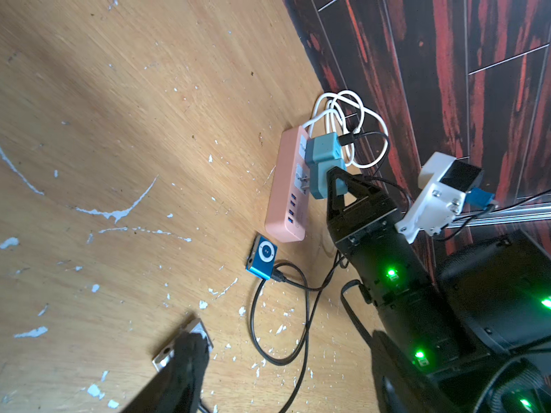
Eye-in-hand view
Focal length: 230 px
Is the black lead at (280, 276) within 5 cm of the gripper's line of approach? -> No
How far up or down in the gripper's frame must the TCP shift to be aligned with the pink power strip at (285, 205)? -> Shift 4.0 cm down.
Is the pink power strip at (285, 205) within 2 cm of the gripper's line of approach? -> No
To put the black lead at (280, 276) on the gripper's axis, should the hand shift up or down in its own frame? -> Move down.
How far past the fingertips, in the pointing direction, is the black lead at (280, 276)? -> 16.8 cm in the pointing direction.
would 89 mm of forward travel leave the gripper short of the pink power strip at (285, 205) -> Yes
